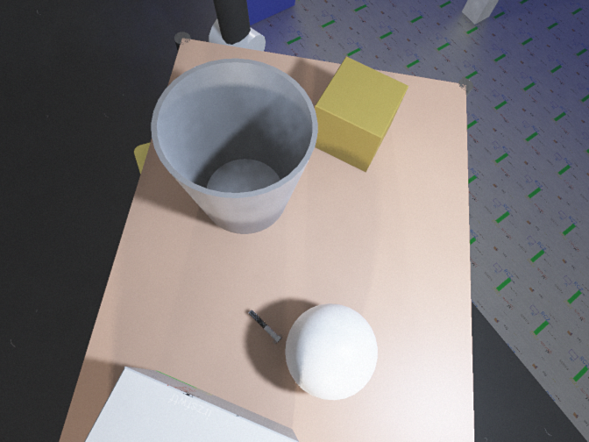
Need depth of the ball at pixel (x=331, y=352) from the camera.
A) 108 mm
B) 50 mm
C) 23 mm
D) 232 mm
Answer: D
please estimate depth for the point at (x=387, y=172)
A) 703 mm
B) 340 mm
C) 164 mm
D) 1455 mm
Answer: B
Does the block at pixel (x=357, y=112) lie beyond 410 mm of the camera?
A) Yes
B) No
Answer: B
